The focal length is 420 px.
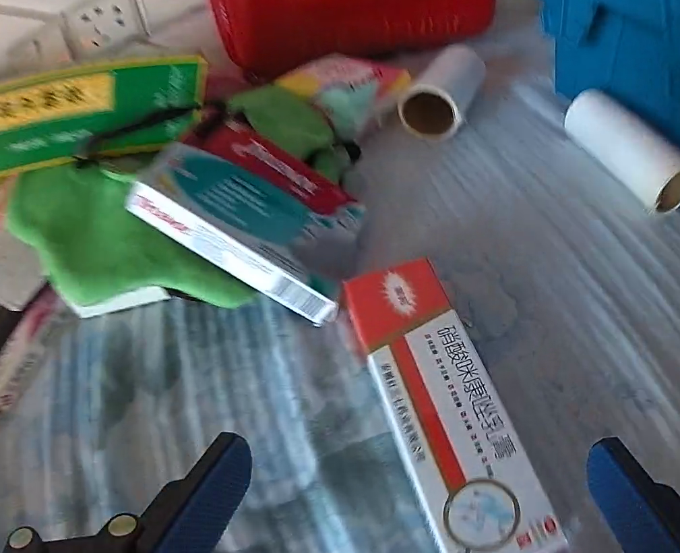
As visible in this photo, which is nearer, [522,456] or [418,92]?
[522,456]

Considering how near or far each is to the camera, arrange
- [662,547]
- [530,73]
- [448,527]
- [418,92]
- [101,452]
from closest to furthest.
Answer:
[662,547], [448,527], [101,452], [418,92], [530,73]

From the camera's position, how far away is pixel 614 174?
21.7 cm

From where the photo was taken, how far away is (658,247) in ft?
0.580

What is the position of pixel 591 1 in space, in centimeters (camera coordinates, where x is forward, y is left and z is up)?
(18.2, -14.4, 18.0)

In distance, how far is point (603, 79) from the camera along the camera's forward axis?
229 millimetres

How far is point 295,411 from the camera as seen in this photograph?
0.159 m

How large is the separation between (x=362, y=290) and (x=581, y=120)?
0.199 metres

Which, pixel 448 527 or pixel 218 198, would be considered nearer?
pixel 448 527

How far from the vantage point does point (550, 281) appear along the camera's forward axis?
0.577ft

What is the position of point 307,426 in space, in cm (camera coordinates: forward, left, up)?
(15.4, 1.4, -5.8)

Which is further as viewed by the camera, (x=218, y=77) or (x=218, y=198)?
(x=218, y=77)

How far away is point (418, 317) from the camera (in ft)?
0.516

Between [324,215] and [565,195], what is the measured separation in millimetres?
139

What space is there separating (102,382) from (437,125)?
265mm

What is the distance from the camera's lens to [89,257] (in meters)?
0.171

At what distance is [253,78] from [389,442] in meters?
0.354

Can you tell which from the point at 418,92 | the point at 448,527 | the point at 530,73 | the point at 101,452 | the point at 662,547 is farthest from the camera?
the point at 530,73

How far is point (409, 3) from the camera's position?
1.097 ft

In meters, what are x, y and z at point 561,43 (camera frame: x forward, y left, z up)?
(0.250, -0.159, 0.186)

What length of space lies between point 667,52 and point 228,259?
25.5cm

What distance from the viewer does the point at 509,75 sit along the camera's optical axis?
340 mm

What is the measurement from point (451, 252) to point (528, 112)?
17.3 centimetres
